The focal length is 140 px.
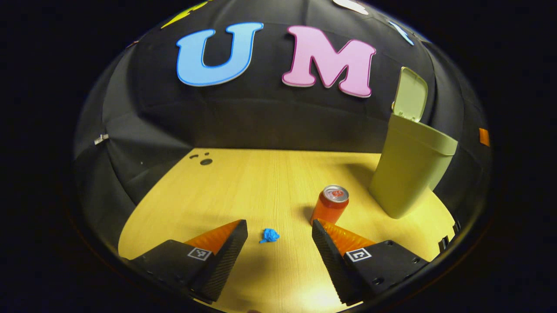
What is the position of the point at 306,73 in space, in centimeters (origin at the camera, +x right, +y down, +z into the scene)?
(9.2, -33.3, 37.6)

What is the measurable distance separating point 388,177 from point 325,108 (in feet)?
1.14

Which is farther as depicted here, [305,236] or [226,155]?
[226,155]

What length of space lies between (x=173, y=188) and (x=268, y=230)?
1.073 feet

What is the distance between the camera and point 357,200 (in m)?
0.35

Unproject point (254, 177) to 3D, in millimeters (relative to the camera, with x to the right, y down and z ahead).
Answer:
(-79, 61, 439)

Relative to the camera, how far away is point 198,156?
53.2 centimetres

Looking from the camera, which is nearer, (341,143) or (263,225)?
(263,225)

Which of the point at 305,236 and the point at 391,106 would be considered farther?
the point at 391,106

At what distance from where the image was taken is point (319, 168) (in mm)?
508

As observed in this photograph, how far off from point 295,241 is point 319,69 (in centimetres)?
56.6

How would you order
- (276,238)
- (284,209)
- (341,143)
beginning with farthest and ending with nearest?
(341,143) > (284,209) > (276,238)

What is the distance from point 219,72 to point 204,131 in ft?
0.89

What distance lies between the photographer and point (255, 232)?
0.26m

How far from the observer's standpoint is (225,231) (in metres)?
0.11

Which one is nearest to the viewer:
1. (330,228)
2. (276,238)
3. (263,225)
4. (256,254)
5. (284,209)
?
(330,228)

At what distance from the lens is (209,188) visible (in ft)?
1.21

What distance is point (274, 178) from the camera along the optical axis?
1.440 feet

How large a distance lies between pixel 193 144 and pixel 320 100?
56.7cm

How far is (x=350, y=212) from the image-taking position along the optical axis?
12.34 inches

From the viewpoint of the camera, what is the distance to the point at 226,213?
298mm

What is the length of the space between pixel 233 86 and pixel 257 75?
3.56 inches

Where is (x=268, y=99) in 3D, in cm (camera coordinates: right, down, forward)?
(-3.5, -24.1, 44.0)
